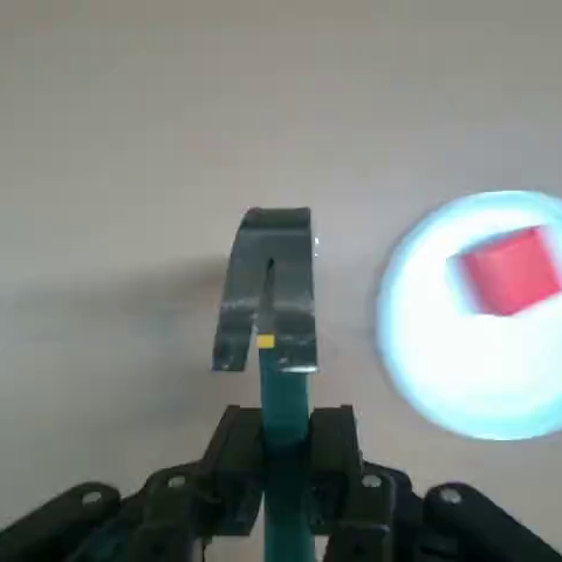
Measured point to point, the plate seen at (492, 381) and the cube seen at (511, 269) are 3.7 inches apart.
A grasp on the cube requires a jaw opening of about 2.4 inches.
